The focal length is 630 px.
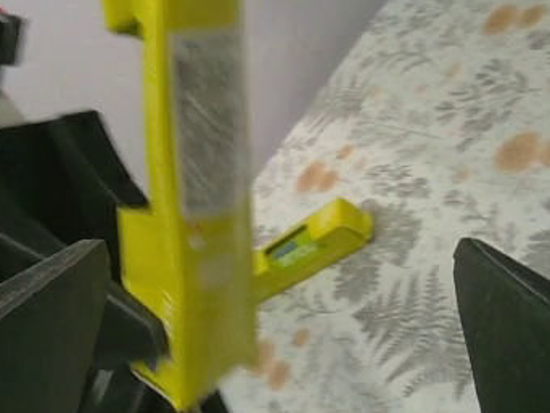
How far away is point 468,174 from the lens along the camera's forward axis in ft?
1.731

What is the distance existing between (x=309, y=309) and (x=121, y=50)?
41.0 centimetres

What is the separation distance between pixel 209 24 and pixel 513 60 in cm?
47.1

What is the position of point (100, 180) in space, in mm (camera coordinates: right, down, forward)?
(-75, -11, 272)

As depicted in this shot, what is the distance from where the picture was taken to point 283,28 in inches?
32.99

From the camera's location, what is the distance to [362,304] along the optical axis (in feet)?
1.787

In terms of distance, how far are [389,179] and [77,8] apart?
0.430m

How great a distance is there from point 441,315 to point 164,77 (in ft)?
1.196

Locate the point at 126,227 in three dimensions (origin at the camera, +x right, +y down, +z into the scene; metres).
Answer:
(-0.049, 0.007, 0.209)

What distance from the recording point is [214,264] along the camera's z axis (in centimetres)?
18.9

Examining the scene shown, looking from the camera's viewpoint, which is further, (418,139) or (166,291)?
(418,139)

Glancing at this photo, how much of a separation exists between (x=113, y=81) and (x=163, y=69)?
0.669 meters

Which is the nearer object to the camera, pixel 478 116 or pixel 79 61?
pixel 478 116

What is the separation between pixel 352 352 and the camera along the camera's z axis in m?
0.522

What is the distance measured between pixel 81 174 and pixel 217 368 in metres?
0.116

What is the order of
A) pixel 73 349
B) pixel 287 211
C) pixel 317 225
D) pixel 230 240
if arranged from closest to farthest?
pixel 73 349 → pixel 230 240 → pixel 317 225 → pixel 287 211

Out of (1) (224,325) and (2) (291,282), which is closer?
(1) (224,325)

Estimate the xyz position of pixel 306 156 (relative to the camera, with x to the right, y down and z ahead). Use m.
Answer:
(0.038, -0.061, 0.764)

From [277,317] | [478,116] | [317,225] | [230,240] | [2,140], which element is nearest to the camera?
[230,240]

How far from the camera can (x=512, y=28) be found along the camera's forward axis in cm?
58.6

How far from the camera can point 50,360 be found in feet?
0.375

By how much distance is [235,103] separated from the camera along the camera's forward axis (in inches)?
6.73

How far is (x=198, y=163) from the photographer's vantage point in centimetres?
17.2
